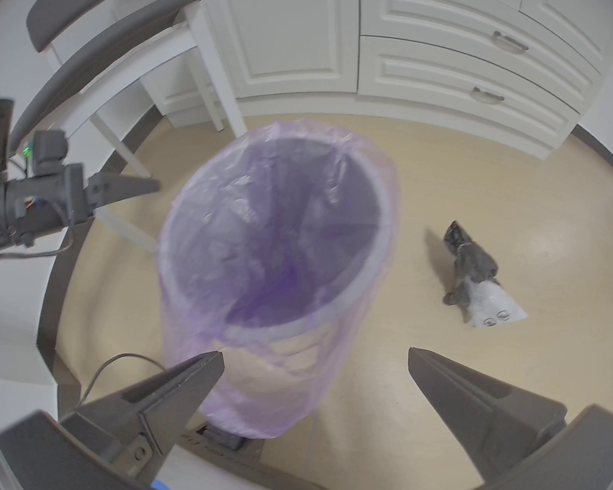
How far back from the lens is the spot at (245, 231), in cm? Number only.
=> 25.5
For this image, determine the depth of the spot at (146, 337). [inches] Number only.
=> 14.9
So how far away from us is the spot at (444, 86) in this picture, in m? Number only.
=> 0.419
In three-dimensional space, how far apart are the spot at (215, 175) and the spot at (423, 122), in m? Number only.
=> 0.692
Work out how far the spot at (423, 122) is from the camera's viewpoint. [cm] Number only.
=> 56.2
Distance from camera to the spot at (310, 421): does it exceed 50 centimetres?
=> nope
